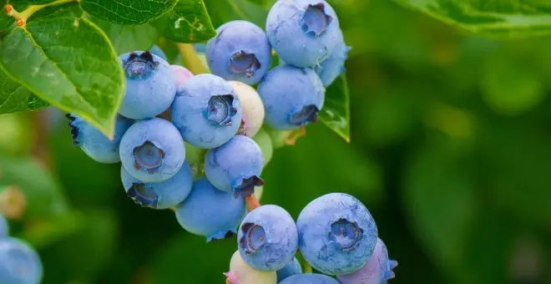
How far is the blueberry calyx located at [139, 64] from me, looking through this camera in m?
0.246
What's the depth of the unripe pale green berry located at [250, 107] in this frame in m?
0.267
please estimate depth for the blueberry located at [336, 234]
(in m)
0.245
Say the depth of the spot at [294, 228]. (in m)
0.248
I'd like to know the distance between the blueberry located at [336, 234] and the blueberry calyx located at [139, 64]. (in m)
0.052
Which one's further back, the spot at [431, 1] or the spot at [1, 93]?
spot at [431, 1]
